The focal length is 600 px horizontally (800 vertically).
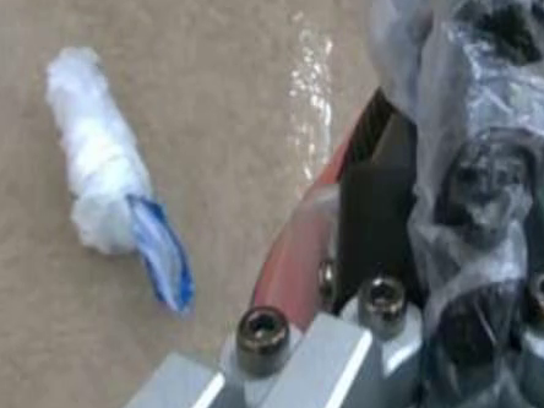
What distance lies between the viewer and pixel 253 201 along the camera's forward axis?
57.0 centimetres

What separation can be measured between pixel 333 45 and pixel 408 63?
54.2 cm

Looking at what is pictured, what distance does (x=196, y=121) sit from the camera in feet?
1.913

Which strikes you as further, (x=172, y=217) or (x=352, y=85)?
(x=352, y=85)

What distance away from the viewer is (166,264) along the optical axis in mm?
495

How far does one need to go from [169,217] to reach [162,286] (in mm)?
71

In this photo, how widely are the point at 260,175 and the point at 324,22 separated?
0.160m

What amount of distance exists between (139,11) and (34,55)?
9.7 cm

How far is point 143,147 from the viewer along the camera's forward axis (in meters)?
0.564

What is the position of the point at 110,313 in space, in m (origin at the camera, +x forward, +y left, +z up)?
(0.515, 0.125, -0.064)

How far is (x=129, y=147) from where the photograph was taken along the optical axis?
51.5cm

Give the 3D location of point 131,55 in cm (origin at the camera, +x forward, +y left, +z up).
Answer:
(59.1, 12.8, 10.5)

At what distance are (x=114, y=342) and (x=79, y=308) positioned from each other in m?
0.035

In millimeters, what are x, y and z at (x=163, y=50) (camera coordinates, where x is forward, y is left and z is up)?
(599, 101, 111)

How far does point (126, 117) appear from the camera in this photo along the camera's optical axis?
22.46 inches

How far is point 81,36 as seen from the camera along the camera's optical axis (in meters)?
0.586

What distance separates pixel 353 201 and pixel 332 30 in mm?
556

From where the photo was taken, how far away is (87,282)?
0.519m

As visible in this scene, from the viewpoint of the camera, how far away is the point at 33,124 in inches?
21.71
